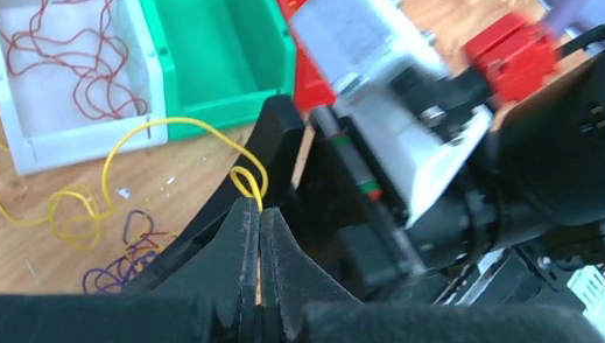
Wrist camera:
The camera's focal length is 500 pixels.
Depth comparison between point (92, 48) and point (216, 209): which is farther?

point (92, 48)

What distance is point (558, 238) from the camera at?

approximately 26.7 centimeters

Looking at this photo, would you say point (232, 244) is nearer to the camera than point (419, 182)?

yes

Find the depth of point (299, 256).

approximately 10.3 centimeters

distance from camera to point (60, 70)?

approximately 43.0 centimeters

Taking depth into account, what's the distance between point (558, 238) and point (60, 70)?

approximately 40.2 centimeters

